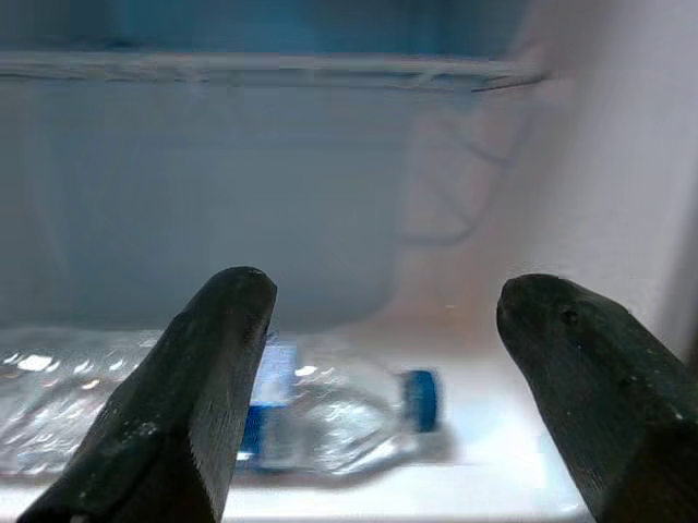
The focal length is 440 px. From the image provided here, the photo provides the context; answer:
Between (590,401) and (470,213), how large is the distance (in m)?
0.248

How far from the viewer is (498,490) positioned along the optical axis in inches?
7.97

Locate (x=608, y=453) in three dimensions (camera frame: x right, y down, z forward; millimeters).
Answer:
(39, 30, 66)

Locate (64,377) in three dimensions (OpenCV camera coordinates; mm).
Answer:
(-137, 58, 212)

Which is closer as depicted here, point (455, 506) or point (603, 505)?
point (603, 505)

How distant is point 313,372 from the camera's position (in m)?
0.234

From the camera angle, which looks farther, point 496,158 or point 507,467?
point 496,158

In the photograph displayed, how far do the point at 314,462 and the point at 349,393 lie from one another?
3.9 centimetres

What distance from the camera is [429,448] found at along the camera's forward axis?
21.9 cm

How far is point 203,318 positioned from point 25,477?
0.176m

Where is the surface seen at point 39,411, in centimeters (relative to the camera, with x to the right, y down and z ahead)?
(-14.5, 7.3, 20.7)

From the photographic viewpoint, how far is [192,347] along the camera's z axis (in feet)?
0.217

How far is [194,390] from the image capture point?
0.061m

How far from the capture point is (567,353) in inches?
2.88

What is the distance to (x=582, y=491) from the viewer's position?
0.074 m

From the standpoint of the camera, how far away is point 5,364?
0.238m

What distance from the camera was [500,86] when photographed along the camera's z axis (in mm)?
278

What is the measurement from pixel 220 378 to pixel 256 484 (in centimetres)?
16.2

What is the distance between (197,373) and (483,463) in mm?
194

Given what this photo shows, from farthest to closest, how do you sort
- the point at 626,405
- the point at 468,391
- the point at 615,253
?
the point at 468,391
the point at 615,253
the point at 626,405

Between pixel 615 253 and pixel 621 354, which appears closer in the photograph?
pixel 621 354

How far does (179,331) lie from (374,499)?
165 millimetres

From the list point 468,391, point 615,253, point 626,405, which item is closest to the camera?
point 626,405
